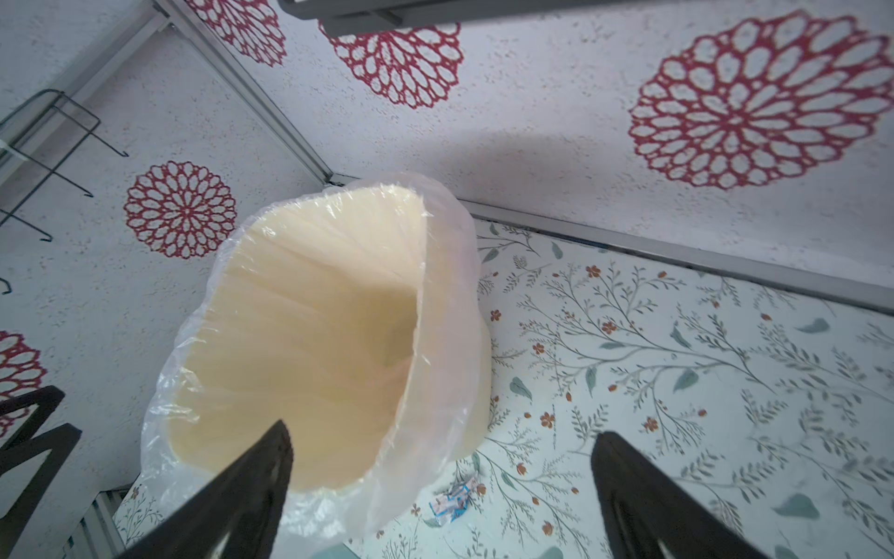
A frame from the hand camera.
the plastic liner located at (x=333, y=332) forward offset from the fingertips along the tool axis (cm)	23.2
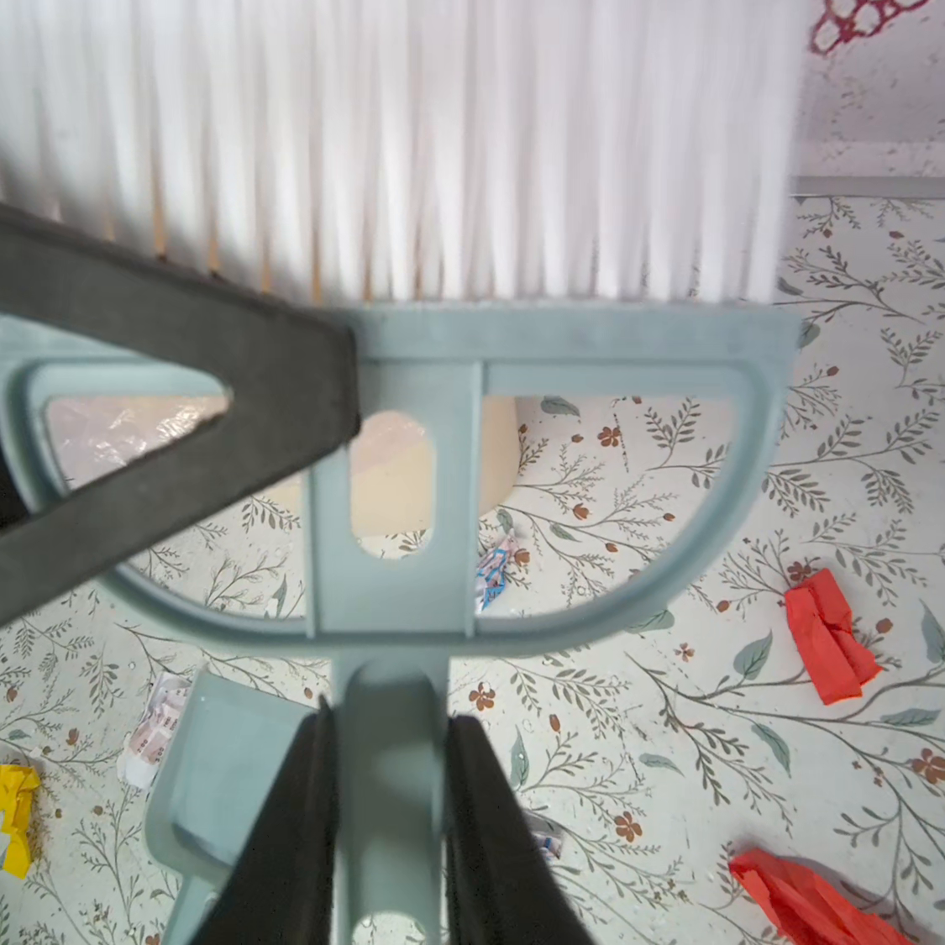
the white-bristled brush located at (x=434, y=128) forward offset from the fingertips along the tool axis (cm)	1.9
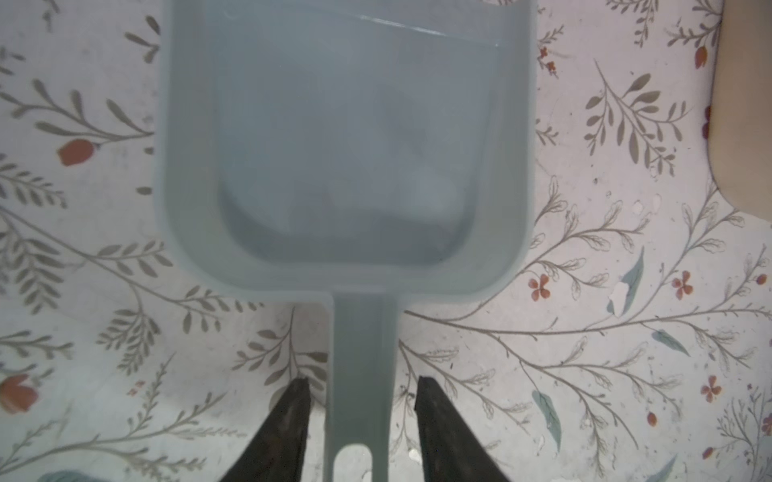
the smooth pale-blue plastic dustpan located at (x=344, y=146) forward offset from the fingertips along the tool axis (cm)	5.1
